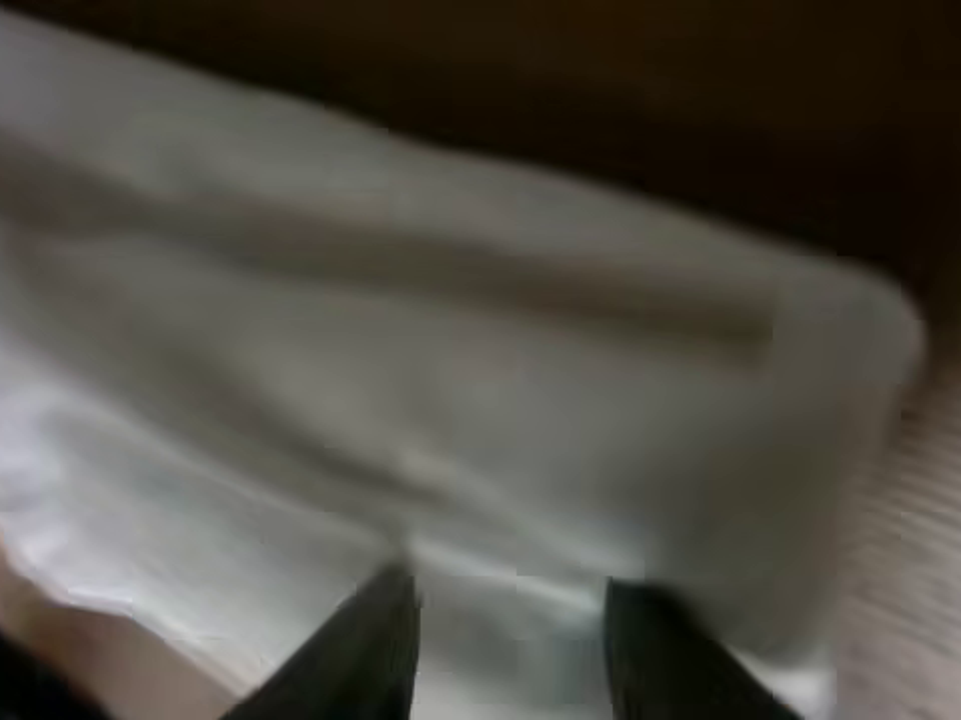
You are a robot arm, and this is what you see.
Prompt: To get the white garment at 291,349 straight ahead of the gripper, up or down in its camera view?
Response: up

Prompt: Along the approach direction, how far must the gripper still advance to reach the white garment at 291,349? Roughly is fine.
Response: roughly 4 centimetres

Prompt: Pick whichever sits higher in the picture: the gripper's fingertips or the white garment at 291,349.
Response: the white garment at 291,349

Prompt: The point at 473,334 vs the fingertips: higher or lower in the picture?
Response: higher

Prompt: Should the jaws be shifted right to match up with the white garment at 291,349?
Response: no

